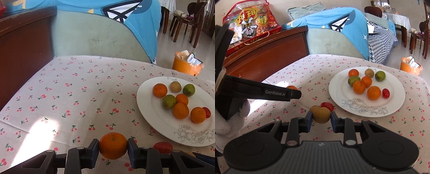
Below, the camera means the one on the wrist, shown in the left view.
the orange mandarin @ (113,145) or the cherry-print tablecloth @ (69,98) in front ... The orange mandarin.
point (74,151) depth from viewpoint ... 9.2 cm.
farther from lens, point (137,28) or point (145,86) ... Point (137,28).
